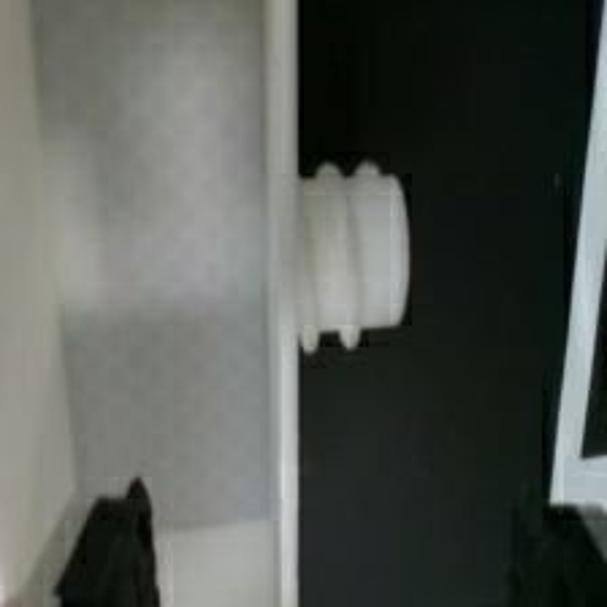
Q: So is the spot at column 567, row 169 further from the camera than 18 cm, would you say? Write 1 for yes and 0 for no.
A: 0
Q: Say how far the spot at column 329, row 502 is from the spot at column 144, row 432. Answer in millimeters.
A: 62 mm
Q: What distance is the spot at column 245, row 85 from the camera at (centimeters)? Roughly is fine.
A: Depth: 12 cm.
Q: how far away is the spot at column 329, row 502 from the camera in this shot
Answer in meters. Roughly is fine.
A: Depth: 0.15 m.
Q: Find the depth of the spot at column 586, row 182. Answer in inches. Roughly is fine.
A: 6 in or so.
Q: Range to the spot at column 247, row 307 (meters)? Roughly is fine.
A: It's roughly 0.13 m from the lens.
